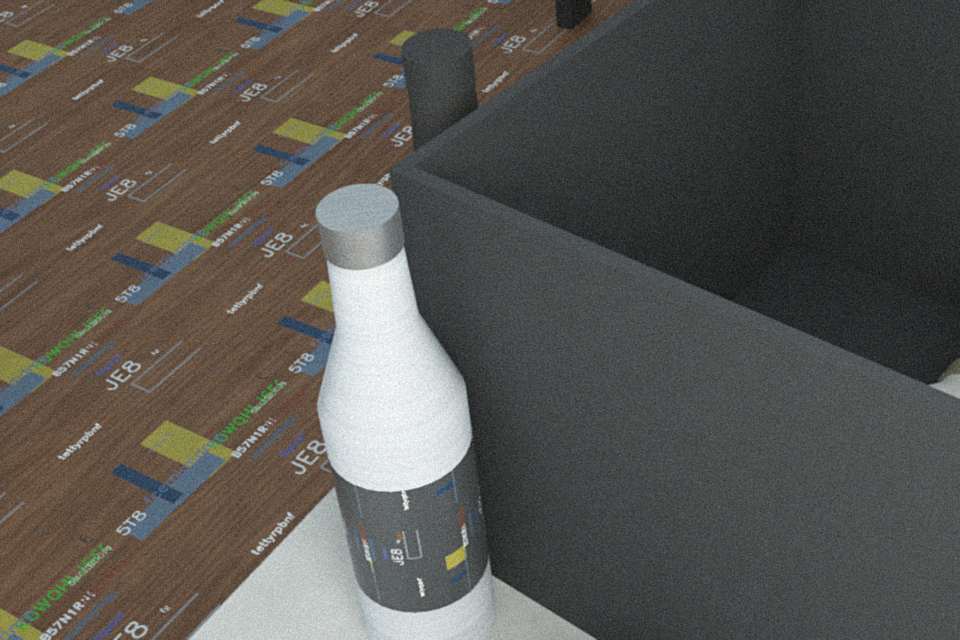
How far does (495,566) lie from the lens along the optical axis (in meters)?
0.678

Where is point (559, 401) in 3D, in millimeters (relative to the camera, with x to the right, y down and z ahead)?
(31, 32, 568)

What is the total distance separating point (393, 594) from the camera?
0.617m

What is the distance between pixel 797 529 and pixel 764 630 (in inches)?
2.59

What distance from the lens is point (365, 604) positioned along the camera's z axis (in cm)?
64.0

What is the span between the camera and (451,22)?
2.690 metres

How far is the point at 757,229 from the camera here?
810mm

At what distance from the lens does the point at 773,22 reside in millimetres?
735

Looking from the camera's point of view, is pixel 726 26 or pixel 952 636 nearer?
pixel 952 636

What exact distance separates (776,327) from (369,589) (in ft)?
0.790

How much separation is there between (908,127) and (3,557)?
1341 mm

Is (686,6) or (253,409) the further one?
(253,409)

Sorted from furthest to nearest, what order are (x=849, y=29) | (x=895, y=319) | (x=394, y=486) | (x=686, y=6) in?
(x=895, y=319) > (x=849, y=29) > (x=686, y=6) > (x=394, y=486)

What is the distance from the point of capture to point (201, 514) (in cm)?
178.2

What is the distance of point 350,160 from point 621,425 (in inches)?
73.10

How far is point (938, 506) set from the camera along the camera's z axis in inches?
17.98

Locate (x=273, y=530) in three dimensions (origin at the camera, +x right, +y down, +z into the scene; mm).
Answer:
(-248, 253, 1750)
